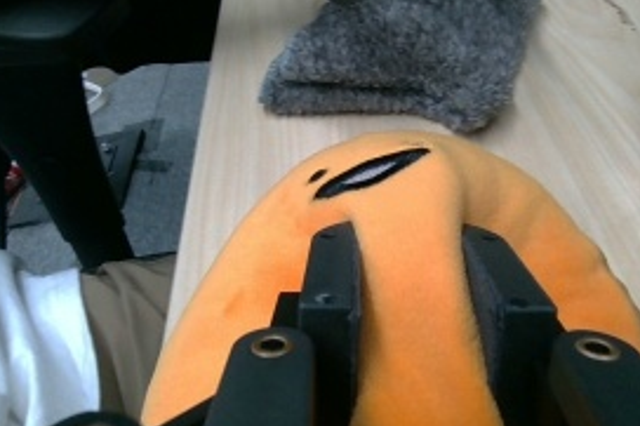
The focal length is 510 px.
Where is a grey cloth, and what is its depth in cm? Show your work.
Position in the image: (412, 52)
Edges: (309, 25), (522, 48)
Size in the image = √((522 − 309)² + (48 − 25)²) = 214 px
Physical size ≈ 11.9 cm
Distance from the camera = focal length × physical size ÷ size in the image = 510 × 11.9 ÷ 214 = 28.4 cm
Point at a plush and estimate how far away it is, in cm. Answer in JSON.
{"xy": [405, 184], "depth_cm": 11.1}
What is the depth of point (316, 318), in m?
0.073
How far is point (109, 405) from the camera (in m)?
0.286
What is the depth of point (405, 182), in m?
0.112
